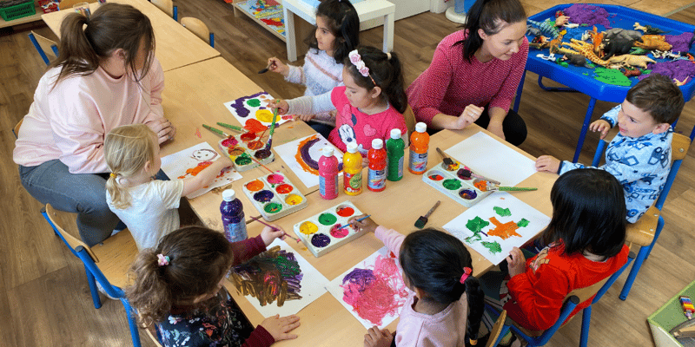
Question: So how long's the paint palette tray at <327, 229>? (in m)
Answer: 0.21 meters

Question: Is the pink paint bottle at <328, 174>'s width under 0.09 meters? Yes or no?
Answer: yes

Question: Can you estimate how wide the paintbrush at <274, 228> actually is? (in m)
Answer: 0.01 meters

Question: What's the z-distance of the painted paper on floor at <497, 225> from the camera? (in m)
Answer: 1.96 meters

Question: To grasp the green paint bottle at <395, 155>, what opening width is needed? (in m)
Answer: 0.06 meters

